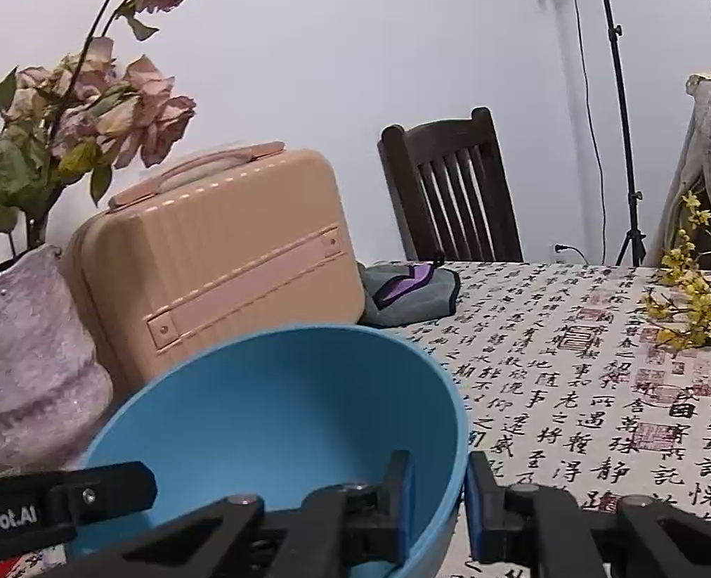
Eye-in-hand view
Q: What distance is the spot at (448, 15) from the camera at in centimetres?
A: 117.6
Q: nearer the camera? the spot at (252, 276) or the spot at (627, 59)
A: spot at (252, 276)
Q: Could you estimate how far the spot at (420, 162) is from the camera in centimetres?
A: 103.4
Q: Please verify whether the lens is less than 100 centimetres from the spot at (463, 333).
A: yes
